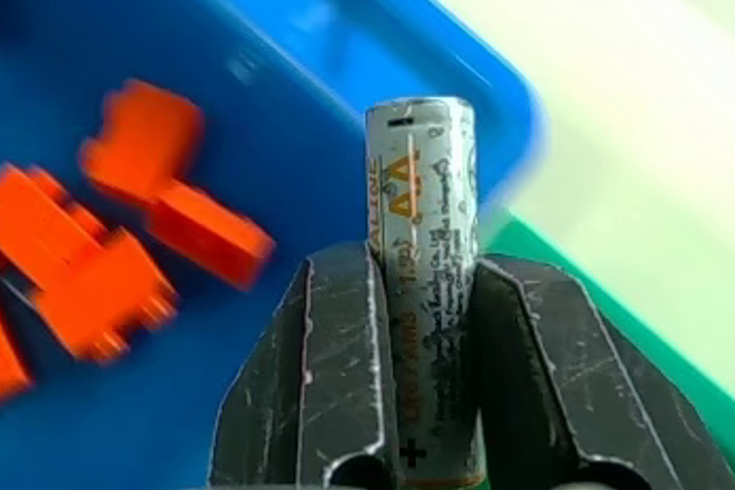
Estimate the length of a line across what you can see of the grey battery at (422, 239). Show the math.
True size ≈ 4.8 cm
Endpoints: (419, 100), (428, 489)
Size in pixels = √((428 − 419)² + (489 − 100)²) = 389 px
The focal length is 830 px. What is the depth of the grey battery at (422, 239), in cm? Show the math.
Depth = focal length × true size ÷ size in pixels = 830 × 4.8 ÷ 389 = 10.2 cm
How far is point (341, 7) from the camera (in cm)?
20.6
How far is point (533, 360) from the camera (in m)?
0.076
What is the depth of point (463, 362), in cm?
10.2
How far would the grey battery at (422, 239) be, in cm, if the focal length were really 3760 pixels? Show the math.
Depth = focal length × true size ÷ size in pixels = 3760 × 4.8 ÷ 389 = 46.4 cm
